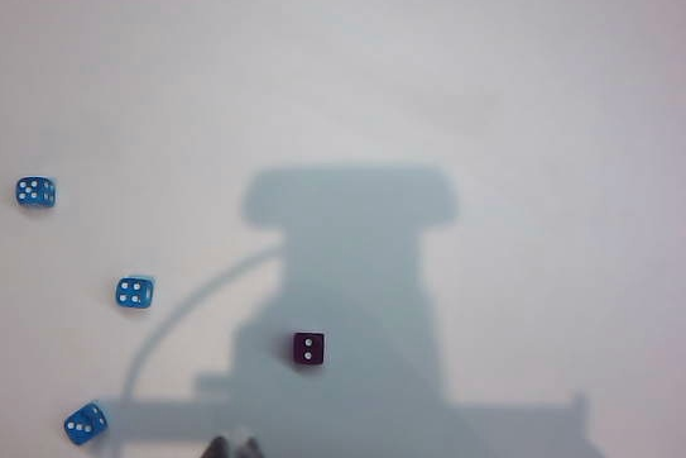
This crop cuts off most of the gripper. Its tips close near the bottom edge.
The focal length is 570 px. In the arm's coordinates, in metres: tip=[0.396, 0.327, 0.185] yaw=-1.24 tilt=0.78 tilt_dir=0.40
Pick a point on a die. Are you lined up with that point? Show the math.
Die: at (84, 424)
Spot straight below the gripper: (290, 385)
Gap right in the picture ≈ -0.078 m
Gap up in the picture ≈ -0.015 m
Picture right, in the arm's axes = (cos(yaw), sin(yaw)) = (cos(-1.24), sin(-1.24)) = (0.325, -0.946)
Picture up, in the arm's axes = (-sin(yaw), cos(yaw)) = (0.946, 0.325)
Move = gap right * picture right + gap up * picture up = -0.078 * (0.325, -0.946) + (-0.015) * (0.946, 0.325) = (-0.040, 0.069) m
Target = tip + move = (0.396, 0.327) + (-0.040, 0.069) = (0.356, 0.396) m
Distance to move = sqrt((-0.040)^2 + 0.069^2) = 0.080 m
Lined up (within 0.02 m)? 0.080 >= 0.02, so no
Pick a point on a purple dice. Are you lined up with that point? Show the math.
Purple dice: at (308, 343)
Spot straight below the gripper: (290, 385)
Gap right in the picture ≈ 0.008 m
Gap up in the picture ≈ 0.016 m
Picture right, in the arm's axes = (cos(yaw), sin(yaw)) = (cos(-1.24), sin(-1.24)) = (0.325, -0.946)
Picture up, in the arm's axes = (-sin(yaw), cos(yaw)) = (0.946, 0.325)
Move = gap right * picture right + gap up * picture up = 0.008 * (0.325, -0.946) + 0.016 * (0.946, 0.325) = (0.018, -0.002) m
Target = tip + move = (0.396, 0.327) + (0.018, -0.002) = (0.414, 0.325) m
Distance to move = sqrt(0.018^2 + (-0.002)^2) = 0.018 m
Lined up (within 0.02 m)? 0.018 < 0.02, so yes
